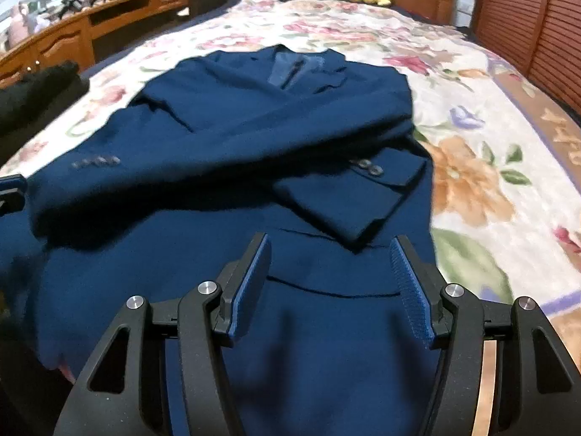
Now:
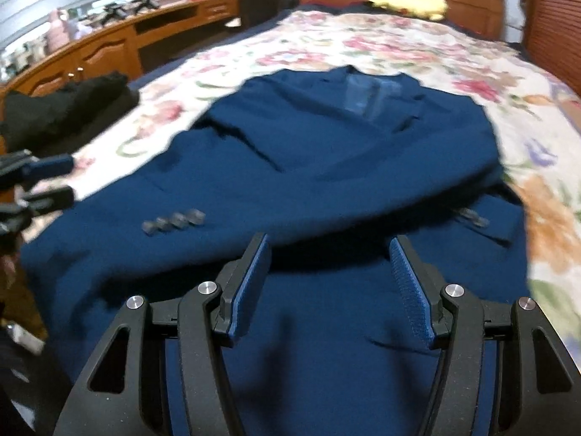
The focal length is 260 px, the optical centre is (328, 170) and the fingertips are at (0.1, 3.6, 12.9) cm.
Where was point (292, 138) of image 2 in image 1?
[209, 106]
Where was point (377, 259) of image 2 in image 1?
[268, 203]
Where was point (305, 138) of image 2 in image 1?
[221, 105]
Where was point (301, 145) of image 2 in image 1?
[216, 111]
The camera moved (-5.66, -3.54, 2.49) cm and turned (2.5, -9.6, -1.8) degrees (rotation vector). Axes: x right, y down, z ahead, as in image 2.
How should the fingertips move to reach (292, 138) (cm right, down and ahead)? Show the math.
In image 1: (209, 106)
Lens distortion: too large to triangulate
Depth: about 31.3 cm
Right of the camera: about -4.5 cm
Down from the camera: about -3.9 cm
From the fingertips = (right, down, depth) - fingertips = (-4.5, -3.9, 31.3) - (0.1, 3.6, 12.9) = (-4.6, -7.5, 18.4) cm
Between the fingers? no
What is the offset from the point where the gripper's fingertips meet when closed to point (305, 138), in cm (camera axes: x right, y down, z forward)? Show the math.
In image 1: (221, 105)
Lens distortion: too large to triangulate
Depth: about 31.6 cm
Right of the camera: about -2.9 cm
Down from the camera: about -4.0 cm
From the fingertips = (right, down, depth) - fingertips = (-2.9, -4.0, 31.6) - (0.1, 3.6, 12.9) = (-3.0, -7.6, 18.7) cm
Between the fingers? no
